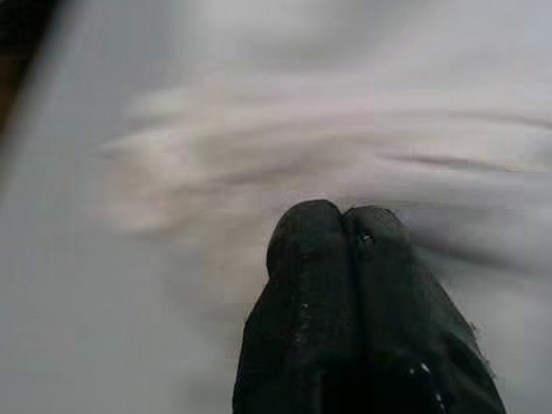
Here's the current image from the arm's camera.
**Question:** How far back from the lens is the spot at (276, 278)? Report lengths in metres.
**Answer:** 0.072

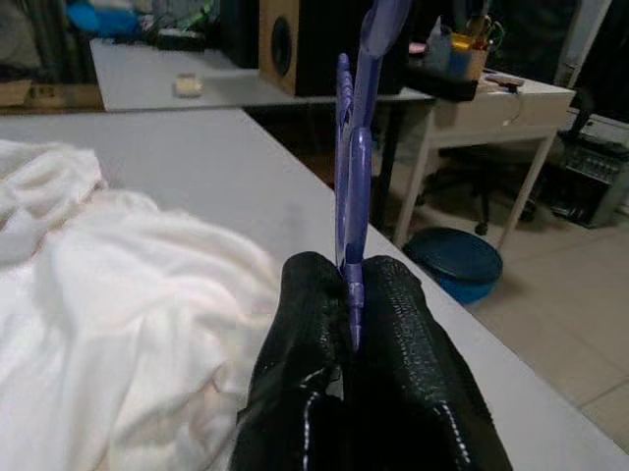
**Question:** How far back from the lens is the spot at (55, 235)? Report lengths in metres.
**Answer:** 0.241

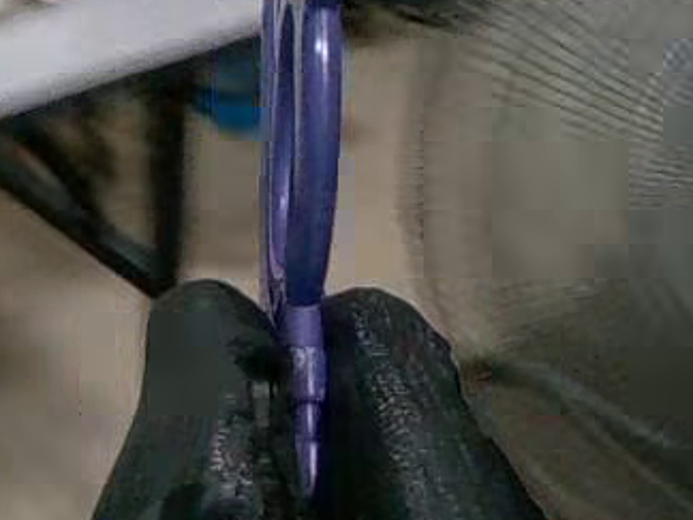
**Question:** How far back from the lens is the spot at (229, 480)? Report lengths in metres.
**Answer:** 0.063

